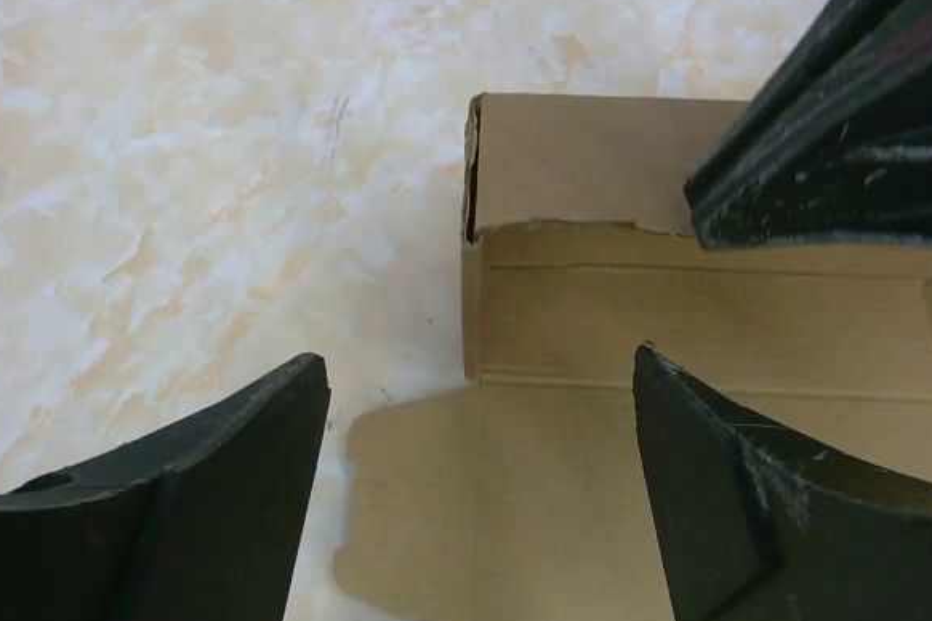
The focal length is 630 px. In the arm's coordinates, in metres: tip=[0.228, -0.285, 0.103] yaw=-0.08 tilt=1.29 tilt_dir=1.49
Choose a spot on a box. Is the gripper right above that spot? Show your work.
Box: at (502, 522)
Spot straight below the gripper: (481, 438)
Error right in the image ≈ 0.006 m
Error up in the image ≈ -0.029 m
Image right, in the arm's axes = (cos(yaw), sin(yaw)) = (cos(-0.08), sin(-0.08)) = (0.997, -0.080)
Image up, in the arm's axes = (-sin(yaw), cos(yaw)) = (0.080, 0.997)
Move = error right * image right + error up * image up = 0.006 * (0.997, -0.080) + (-0.029) * (0.080, 0.997) = (0.004, -0.029) m
Target = tip + move = (0.228, -0.285) + (0.004, -0.029) = (0.232, -0.314) m
Length of the move = sqrt(0.004^2 + (-0.029)^2) = 0.029 m
Lined up (within 0.02 m)? 0.029 >= 0.02, so no
